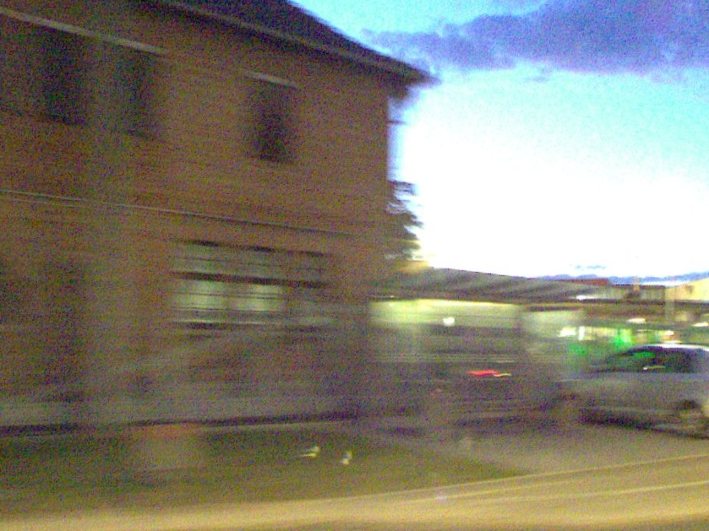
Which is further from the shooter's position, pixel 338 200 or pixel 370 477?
pixel 338 200

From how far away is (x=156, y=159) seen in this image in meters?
14.5

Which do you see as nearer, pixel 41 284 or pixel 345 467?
pixel 345 467

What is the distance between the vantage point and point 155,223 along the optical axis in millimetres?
14473

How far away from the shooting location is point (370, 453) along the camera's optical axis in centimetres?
1081

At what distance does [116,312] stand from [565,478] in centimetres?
787

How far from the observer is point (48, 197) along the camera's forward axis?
531 inches

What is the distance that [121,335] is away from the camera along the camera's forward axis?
13.9 m

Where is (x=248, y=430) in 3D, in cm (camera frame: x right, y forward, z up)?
(-158, 1261, -239)

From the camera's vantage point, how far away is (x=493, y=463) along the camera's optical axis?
10462mm

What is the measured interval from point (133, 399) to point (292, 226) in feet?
14.3

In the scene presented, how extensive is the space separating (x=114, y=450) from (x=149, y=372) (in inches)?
140

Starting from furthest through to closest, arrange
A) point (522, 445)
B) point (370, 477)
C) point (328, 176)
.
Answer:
point (328, 176) → point (522, 445) → point (370, 477)

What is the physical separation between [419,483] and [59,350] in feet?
22.3

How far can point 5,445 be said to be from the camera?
11.0 m

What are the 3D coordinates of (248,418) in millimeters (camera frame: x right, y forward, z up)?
(-1865, 14928, -2616)

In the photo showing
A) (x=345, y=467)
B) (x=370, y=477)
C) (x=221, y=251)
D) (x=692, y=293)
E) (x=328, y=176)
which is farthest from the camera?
(x=692, y=293)

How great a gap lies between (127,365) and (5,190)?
304 cm

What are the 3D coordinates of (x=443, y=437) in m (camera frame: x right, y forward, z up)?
(1.37, 12.60, -2.54)

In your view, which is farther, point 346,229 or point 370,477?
point 346,229

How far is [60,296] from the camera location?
43.7 ft

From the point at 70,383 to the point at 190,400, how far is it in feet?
6.08

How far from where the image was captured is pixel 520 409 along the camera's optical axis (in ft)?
51.3
